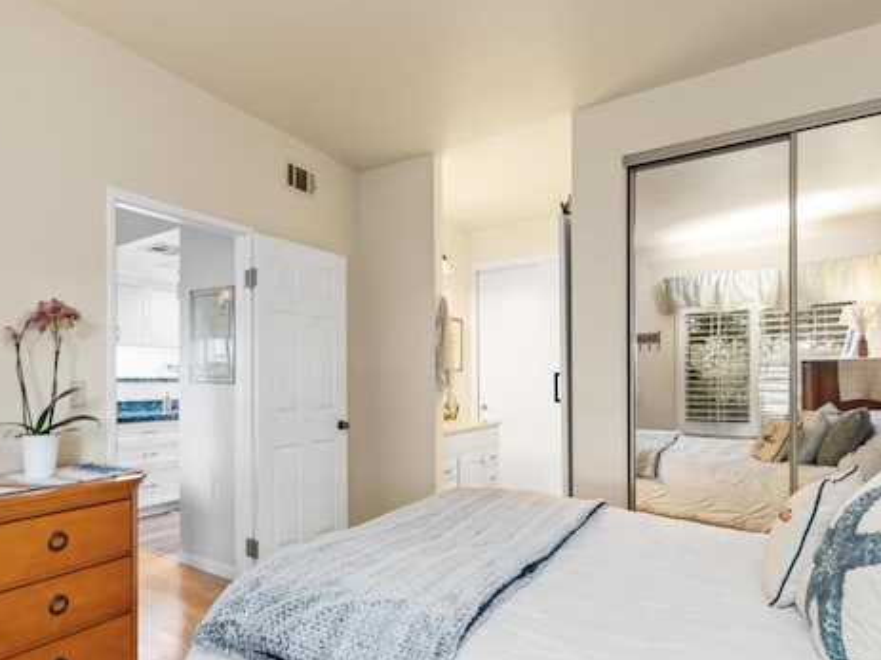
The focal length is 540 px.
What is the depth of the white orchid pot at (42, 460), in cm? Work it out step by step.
Endpoints: (39, 434), (39, 481)
Actual span ≈ 17.0 cm
Apparent span = 481 - 434 = 47 px
Distance from the camera = focal length × actual span / apparent span = 540 × 17.0 / 47 = 195.3 cm
